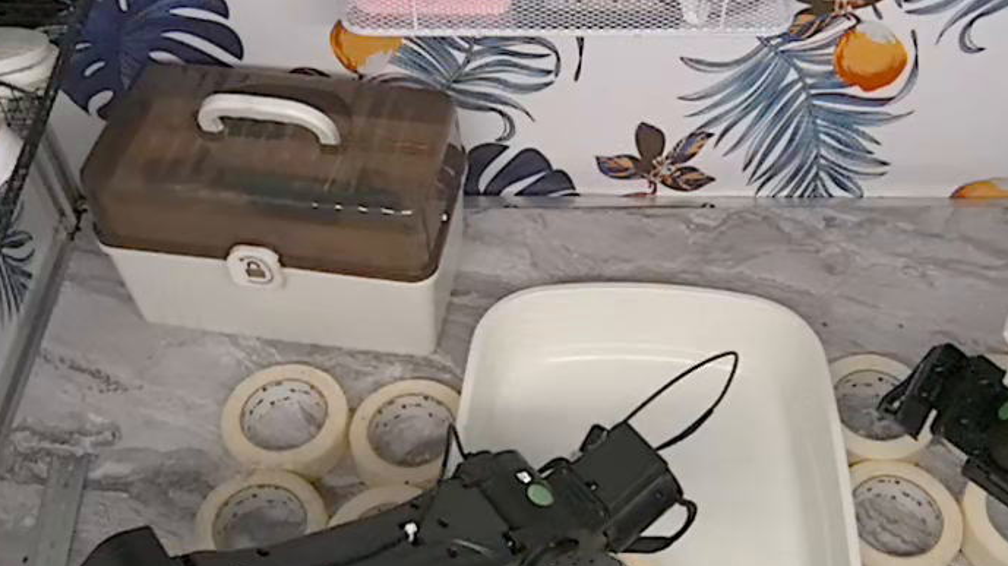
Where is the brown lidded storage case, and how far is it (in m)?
(242, 204), 0.996 m
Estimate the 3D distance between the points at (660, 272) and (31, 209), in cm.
70.2
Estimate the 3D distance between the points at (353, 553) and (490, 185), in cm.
77.7
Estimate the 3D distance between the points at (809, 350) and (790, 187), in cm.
31.6
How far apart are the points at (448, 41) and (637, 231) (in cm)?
29.3
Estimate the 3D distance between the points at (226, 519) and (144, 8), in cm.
51.0
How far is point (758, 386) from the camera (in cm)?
106.4
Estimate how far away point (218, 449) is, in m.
1.019
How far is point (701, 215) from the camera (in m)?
1.232
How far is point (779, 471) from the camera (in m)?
1.009
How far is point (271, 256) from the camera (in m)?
0.981
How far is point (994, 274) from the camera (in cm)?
117.3
